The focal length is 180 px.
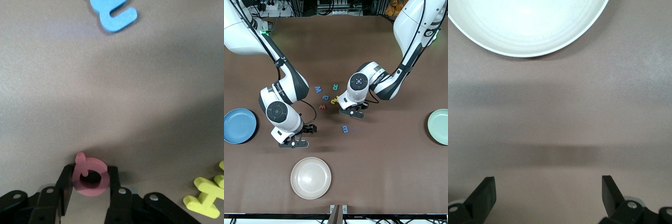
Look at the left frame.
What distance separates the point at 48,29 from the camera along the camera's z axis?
12.8 cm

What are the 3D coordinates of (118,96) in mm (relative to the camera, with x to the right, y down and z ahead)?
(5, -12, 143)

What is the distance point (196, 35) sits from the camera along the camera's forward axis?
0.136 m

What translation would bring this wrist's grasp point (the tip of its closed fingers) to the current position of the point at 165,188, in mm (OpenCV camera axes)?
(68, 4, 1)

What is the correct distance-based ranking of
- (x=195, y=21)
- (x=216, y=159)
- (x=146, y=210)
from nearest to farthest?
(x=146, y=210)
(x=195, y=21)
(x=216, y=159)

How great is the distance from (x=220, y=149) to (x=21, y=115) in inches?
6.65

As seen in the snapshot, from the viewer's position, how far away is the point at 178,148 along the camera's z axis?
156 mm

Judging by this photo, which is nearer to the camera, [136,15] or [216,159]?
[136,15]

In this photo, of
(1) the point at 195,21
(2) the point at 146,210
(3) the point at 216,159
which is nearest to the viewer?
(2) the point at 146,210

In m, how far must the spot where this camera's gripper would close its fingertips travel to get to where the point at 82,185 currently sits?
0.016

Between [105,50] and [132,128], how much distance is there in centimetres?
6.5

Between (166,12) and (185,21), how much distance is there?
16mm

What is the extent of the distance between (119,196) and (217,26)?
13.7 cm

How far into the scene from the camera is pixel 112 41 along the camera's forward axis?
133mm

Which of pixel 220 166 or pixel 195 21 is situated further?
pixel 220 166

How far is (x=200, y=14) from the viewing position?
133 mm

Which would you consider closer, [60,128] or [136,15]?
[136,15]

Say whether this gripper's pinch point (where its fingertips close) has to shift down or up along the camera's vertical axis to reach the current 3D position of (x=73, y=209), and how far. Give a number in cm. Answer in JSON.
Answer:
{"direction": "down", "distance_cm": 2.6}

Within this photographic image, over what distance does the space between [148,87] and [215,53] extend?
56 millimetres

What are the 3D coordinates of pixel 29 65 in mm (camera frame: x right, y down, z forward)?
(-62, -35, 133)

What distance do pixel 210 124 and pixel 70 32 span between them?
13.3 cm

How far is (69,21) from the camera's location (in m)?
0.128

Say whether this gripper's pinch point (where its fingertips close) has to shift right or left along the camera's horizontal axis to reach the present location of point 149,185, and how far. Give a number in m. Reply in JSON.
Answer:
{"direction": "right", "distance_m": 0.053}

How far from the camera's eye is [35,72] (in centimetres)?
13.4

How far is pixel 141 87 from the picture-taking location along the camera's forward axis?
14.2cm

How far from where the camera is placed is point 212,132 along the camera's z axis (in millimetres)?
155

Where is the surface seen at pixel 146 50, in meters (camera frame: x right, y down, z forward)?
(0.026, -0.046, 0.136)
